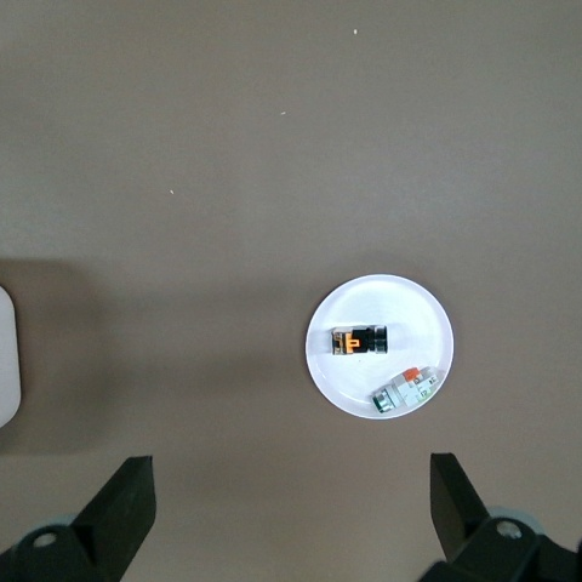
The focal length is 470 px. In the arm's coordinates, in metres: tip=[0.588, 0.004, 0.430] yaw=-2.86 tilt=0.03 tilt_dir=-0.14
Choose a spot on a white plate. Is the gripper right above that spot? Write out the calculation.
White plate: pixel (372, 300)
Going straight down, the gripper lands at: (318, 305)
Gap right in the image ~ 0.068 m
Gap up in the image ~ 0.004 m
Image right, in the arm's axes = (cos(yaw), sin(yaw)) = (cos(-2.86), sin(-2.86)) = (-0.961, -0.278)
Image up, in the arm's axes = (-sin(yaw), cos(yaw)) = (0.278, -0.961)
Move = gap right * image right + gap up * image up = 0.068 * (-0.961, -0.278) + 0.004 * (0.278, -0.961) = (-0.064, -0.023) m
Goal = tip + move = (0.588, 0.004) + (-0.064, -0.023) = (0.524, -0.019) m
Distance to move = sqrt((-0.064)**2 + (-0.023)**2) = 0.068 m
Lined up (within 0.02 m)? 0.068 >= 0.02, so no
